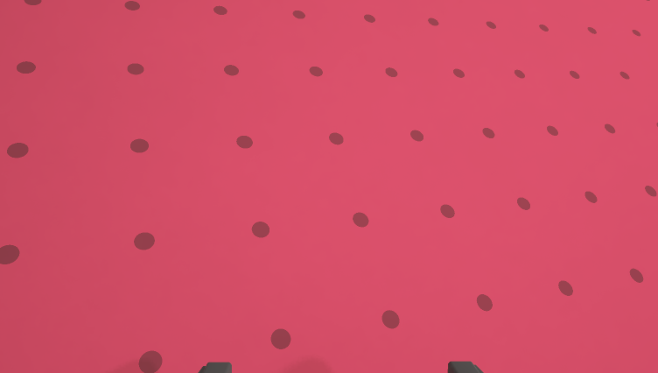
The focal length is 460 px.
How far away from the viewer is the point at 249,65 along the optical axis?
26.8 centimetres

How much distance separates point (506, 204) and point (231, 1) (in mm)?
208

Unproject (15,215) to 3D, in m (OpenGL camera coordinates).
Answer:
(-0.130, -0.012, -0.188)

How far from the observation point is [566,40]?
37.1 cm

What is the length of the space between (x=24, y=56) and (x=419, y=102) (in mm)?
218

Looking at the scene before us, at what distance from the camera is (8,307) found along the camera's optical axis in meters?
0.170

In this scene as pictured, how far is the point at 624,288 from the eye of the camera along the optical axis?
25.1cm

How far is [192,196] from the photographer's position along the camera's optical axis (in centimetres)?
21.4

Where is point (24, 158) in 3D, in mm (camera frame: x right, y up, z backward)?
(-135, 12, -202)

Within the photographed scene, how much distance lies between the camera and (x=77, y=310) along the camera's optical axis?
6.91 inches

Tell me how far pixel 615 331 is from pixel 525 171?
9.8 centimetres

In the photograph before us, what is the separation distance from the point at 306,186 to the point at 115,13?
15.1 cm

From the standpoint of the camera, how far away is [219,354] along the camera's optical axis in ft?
0.592

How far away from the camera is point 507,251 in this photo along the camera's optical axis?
244 millimetres

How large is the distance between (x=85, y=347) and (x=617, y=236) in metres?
0.279

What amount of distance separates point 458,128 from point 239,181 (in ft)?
0.462

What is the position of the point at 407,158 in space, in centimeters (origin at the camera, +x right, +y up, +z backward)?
(4.4, 1.6, -26.1)

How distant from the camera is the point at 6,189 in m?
0.193
